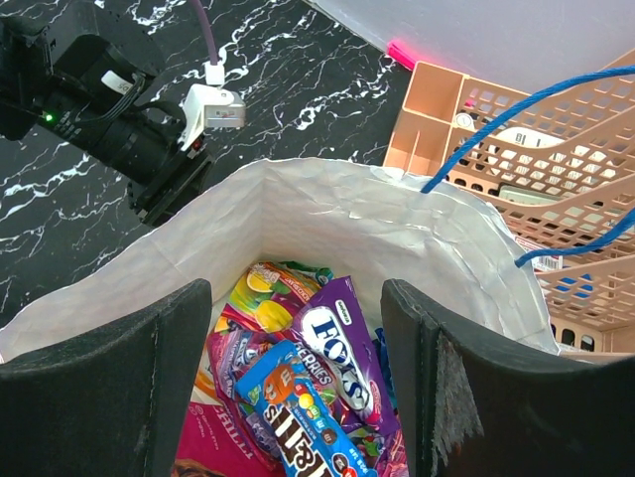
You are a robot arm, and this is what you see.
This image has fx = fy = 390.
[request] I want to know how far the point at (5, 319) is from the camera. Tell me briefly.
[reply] The distance between the lens and the point at (5, 319) is 44.0 cm.
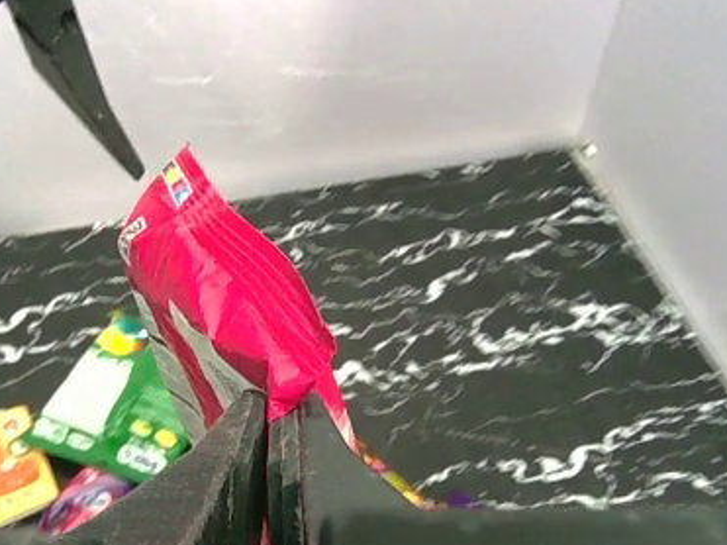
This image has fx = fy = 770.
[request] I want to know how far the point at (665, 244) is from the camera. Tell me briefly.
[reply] The distance between the lens and the point at (665, 244) is 84.0 cm.
